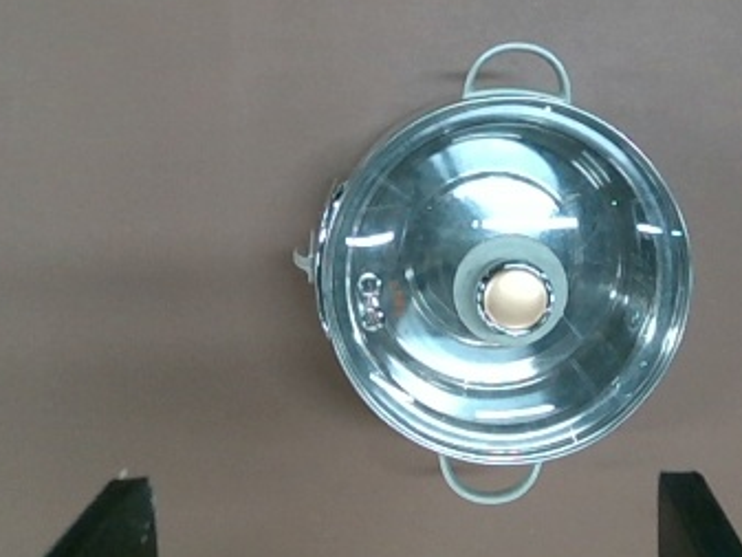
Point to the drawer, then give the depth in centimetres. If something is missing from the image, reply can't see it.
can't see it
